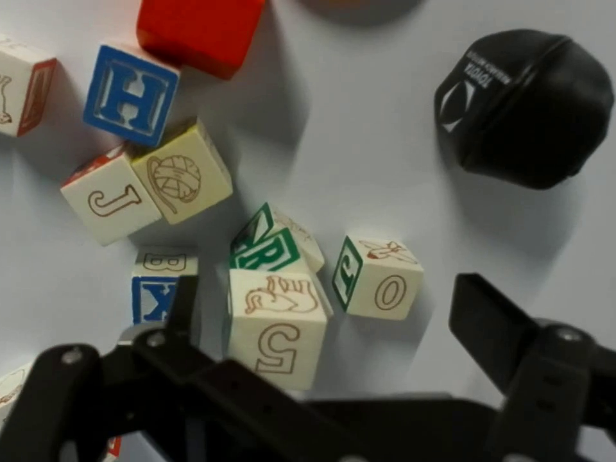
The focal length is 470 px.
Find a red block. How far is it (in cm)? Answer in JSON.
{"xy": [201, 31], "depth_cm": 16.1}
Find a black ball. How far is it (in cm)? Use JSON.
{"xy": [525, 108], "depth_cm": 16.5}
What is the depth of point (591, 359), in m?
0.107
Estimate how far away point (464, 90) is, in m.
0.184
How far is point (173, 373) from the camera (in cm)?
10.1
